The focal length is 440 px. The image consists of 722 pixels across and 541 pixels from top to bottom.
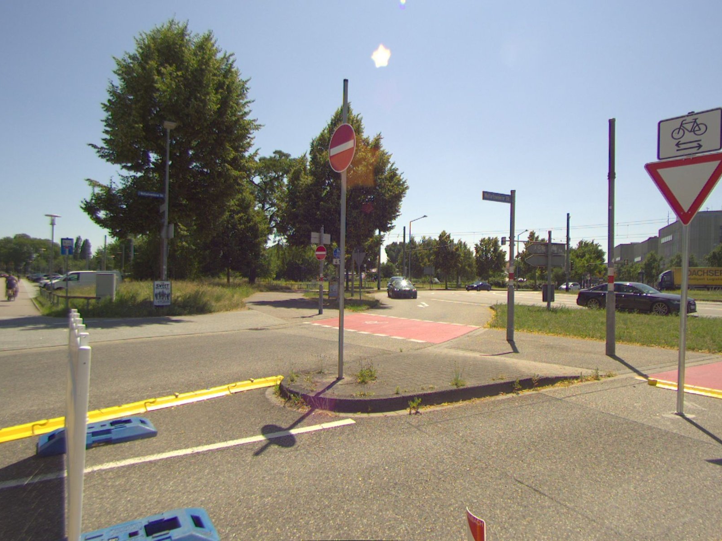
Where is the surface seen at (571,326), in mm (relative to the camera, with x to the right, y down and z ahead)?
(5794, 1492, 12286)

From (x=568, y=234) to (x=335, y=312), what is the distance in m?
41.9

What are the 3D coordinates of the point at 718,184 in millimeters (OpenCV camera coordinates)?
(3967, -923, 4998)

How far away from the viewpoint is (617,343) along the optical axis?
1016cm

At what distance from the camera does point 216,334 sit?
10794 mm

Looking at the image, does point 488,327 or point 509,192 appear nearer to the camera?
point 509,192

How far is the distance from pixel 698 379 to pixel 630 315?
955 centimetres

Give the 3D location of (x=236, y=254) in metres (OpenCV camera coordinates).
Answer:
(-10.39, -1.24, 36.86)

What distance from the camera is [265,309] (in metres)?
18.4

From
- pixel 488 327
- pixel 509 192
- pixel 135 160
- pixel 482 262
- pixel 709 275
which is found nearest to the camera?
pixel 509 192

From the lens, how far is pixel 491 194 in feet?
35.3

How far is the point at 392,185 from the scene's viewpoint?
88.5 feet

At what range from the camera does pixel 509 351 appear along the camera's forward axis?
29.2 ft

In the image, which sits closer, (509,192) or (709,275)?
(509,192)

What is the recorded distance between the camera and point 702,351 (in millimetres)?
9071

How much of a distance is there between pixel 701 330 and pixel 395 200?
61.1ft

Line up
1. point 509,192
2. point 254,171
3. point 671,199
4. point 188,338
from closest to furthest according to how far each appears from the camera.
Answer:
point 671,199 < point 188,338 < point 509,192 < point 254,171

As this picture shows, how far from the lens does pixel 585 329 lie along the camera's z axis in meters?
12.0

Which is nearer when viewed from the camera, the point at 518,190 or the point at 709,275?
the point at 518,190

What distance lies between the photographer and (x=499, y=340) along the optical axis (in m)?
10.3

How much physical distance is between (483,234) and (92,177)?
229 feet

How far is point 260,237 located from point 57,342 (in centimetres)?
3096

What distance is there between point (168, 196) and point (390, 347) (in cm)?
1364
